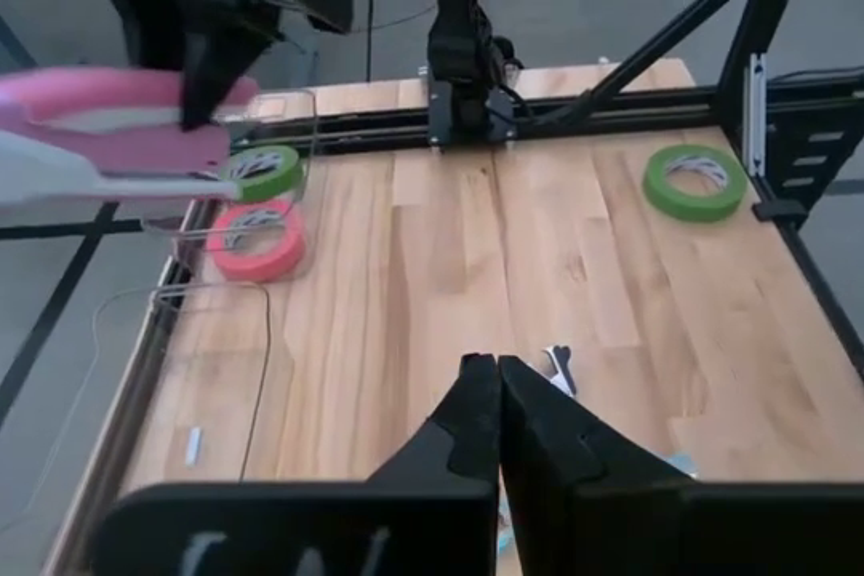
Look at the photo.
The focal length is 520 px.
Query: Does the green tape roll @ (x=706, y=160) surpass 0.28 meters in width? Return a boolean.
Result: false
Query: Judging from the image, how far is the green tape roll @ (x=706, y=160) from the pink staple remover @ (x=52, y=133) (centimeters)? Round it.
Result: approx. 69 centimeters
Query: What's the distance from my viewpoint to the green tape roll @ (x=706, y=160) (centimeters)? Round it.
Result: approx. 68 centimeters
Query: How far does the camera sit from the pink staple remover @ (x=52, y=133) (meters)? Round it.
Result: approx. 0.24 meters
